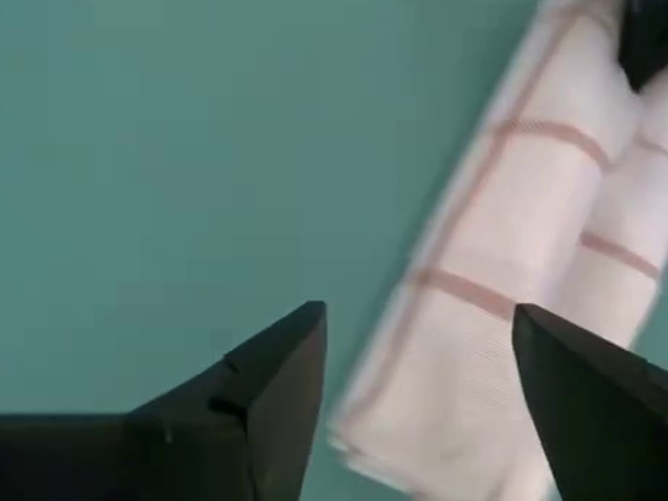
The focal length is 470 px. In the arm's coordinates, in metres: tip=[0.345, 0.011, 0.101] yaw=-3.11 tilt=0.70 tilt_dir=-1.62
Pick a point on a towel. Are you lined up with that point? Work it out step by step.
Towel: at (543, 270)
Going straight down, the gripper lands at: (381, 359)
Gap right in the image ≈ 0.071 m
Gap up in the image ≈ 0.038 m
Image right, in the arm's axes = (cos(yaw), sin(yaw)) = (cos(-3.11), sin(-3.11)) = (-1.000, -0.032)
Image up, in the arm's axes = (-sin(yaw), cos(yaw)) = (0.032, -1.000)
Move = gap right × image right + gap up × image up = 0.071 × (-1.000, -0.032) + 0.038 × (0.032, -1.000) = (-0.070, -0.040) m
New position = tip + move = (0.345, 0.011) + (-0.070, -0.040) = (0.275, -0.029) m
Length of the move = √((-0.070)² + (-0.040)²) = 0.081 m
Lined up (within 0.02 m)? 0.081 ≥ 0.02, so no
